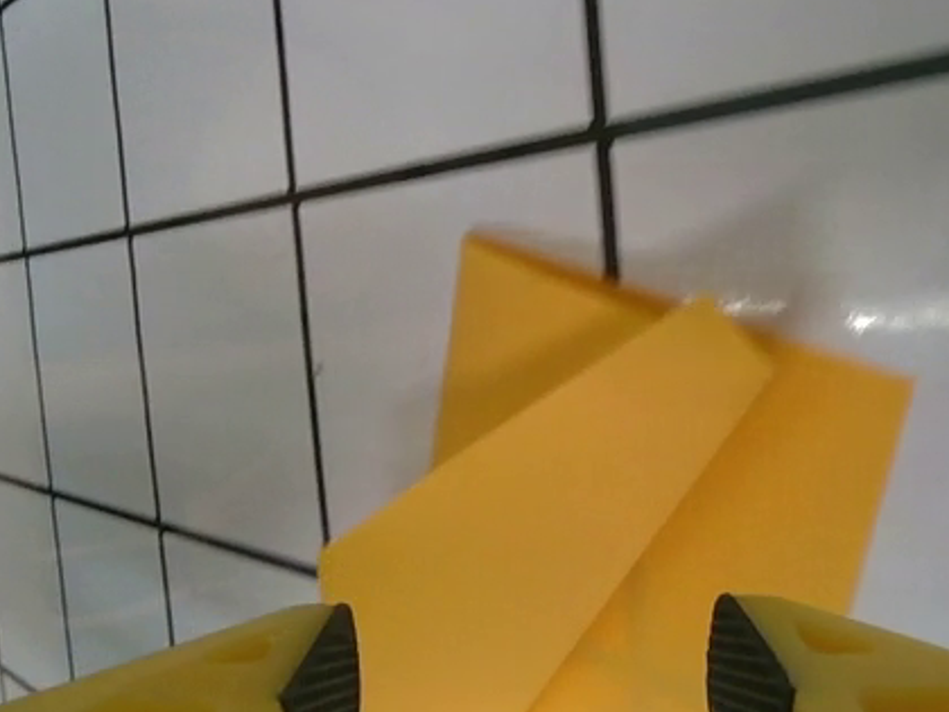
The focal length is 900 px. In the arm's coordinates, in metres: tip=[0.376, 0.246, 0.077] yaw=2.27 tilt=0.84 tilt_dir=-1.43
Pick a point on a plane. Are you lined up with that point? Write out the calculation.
Plane: at (629, 469)
Spot straight below the gripper: (817, 514)
Offset right in the picture ≈ -0.030 m
Offset up in the picture ≈ 0.004 m
Picture right, in the arm's axes = (cos(yaw), sin(yaw)) = (cos(2.27), sin(2.27)) = (-0.644, 0.765)
Picture up, in the arm's axes = (-sin(yaw), cos(yaw)) = (-0.765, -0.644)
Move = offset right · picture right + offset up · picture up = -0.030 · (-0.644, 0.765) + 0.004 · (-0.765, -0.644) = (0.016, -0.026) m
Goal = tip + move = (0.376, 0.246) + (0.016, -0.026) = (0.392, 0.220) m
Length of the move = √(0.016² + (-0.026)²) = 0.031 m
Lined up (within 0.02 m)? 0.031 ≥ 0.02, so no
